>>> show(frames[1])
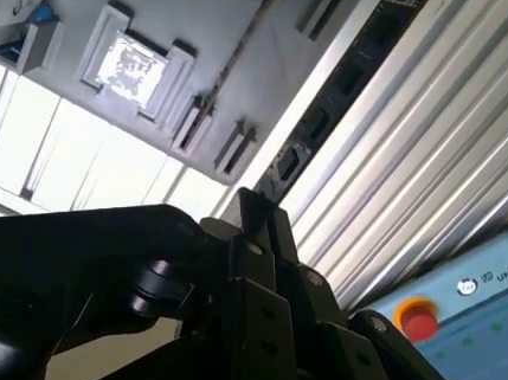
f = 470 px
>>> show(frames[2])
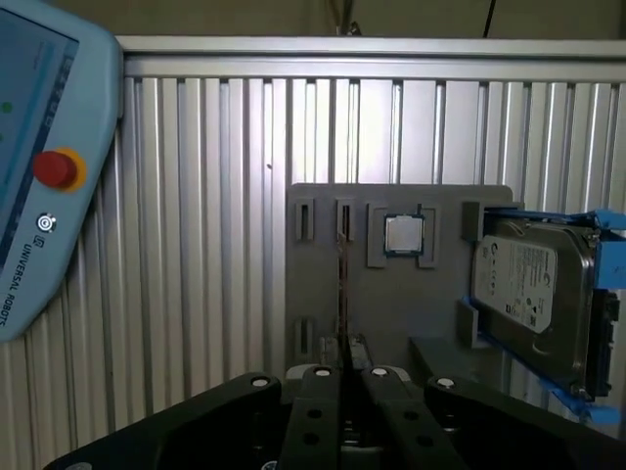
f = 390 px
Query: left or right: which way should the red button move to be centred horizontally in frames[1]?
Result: left
